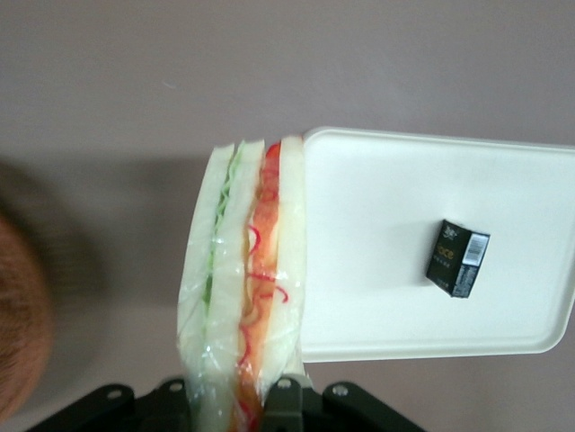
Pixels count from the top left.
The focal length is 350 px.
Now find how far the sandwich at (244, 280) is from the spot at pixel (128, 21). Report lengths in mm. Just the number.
297

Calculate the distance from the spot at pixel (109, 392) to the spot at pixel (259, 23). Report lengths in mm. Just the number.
328

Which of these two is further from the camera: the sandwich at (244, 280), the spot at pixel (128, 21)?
spot at pixel (128, 21)

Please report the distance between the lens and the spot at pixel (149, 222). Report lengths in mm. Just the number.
356

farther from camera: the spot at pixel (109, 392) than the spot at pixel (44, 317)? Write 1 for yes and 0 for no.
0

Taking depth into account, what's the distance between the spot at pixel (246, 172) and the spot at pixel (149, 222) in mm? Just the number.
225

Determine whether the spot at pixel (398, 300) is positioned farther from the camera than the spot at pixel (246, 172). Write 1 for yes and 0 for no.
1

